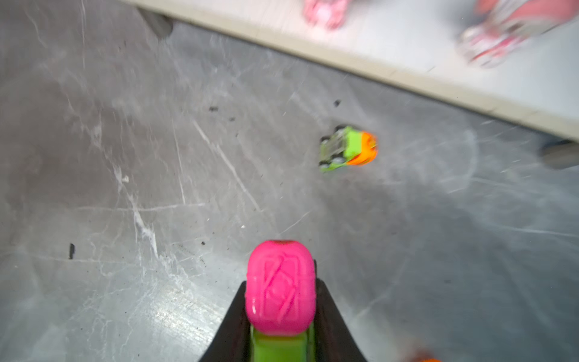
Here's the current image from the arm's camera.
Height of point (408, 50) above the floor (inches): 2.6
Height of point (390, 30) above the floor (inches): 2.6
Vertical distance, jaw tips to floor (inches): 4.0
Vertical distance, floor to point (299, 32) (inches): 2.6
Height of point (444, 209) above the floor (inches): 0.0
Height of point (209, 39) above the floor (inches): 0.0
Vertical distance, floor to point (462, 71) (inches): 2.6
